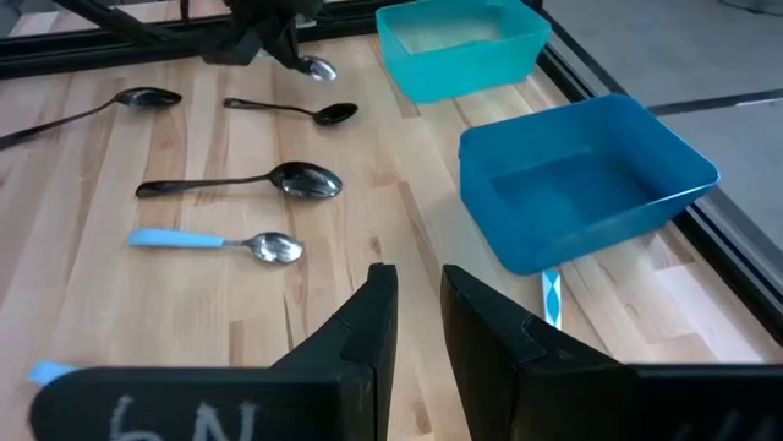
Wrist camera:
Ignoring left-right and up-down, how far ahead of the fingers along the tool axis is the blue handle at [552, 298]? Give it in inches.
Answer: approximately 6.7 inches
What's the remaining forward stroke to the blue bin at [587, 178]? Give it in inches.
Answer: approximately 11.4 inches
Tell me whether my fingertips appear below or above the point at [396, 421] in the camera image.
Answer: above
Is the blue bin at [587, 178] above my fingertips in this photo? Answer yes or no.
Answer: yes
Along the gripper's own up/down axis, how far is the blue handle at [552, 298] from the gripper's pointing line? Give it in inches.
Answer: 4.4 inches down
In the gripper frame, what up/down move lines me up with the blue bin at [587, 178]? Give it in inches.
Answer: 1.9 inches down
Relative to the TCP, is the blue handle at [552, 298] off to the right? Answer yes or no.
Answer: yes
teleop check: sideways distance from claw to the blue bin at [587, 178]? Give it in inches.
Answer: 7.4 inches to the right
